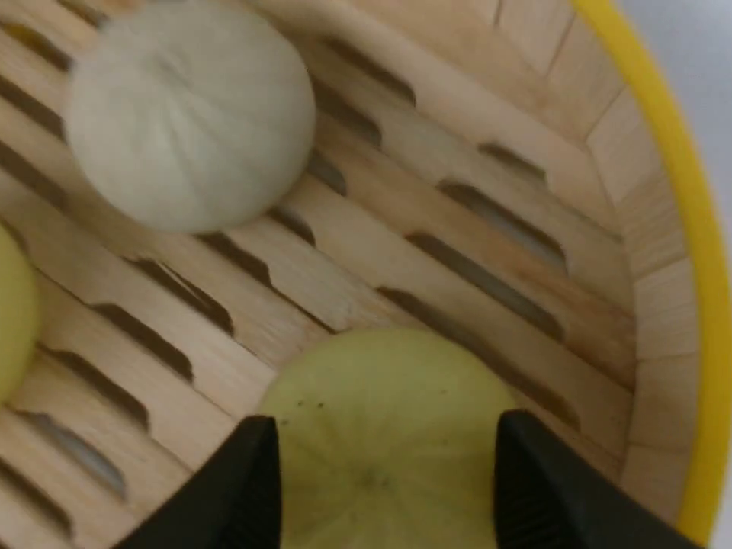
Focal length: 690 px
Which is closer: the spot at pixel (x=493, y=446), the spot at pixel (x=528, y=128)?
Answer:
the spot at pixel (x=493, y=446)
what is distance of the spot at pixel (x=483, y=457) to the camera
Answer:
approximately 11.7cm
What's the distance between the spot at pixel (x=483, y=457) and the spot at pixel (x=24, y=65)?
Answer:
approximately 15.1cm
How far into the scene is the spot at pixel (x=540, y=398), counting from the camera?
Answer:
approximately 15.8cm
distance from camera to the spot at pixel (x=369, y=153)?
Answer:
approximately 17.7cm
